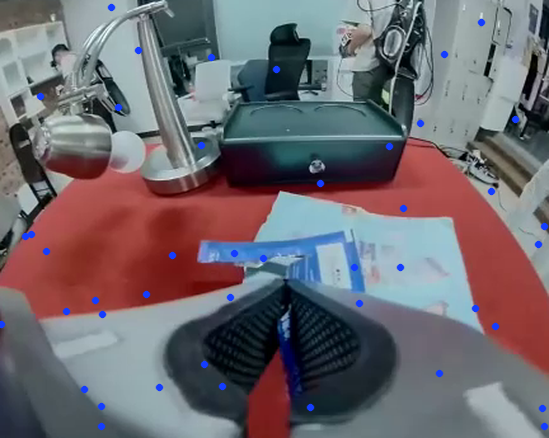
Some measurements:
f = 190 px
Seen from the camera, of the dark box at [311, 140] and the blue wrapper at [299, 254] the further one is the dark box.
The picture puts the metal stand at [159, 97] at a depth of 20.2 centimeters.
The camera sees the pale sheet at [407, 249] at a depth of 15.3 centimeters.
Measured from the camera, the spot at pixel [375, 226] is 18.0 centimeters away.
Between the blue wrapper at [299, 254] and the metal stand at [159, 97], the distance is 26.1 centimeters.
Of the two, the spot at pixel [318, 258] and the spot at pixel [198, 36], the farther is the spot at pixel [198, 36].
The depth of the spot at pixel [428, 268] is 13.6 centimeters.
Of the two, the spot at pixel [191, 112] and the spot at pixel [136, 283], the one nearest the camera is the spot at pixel [136, 283].
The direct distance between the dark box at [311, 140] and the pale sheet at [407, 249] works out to 15.0 centimeters.
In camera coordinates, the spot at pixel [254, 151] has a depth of 21.3 centimeters.
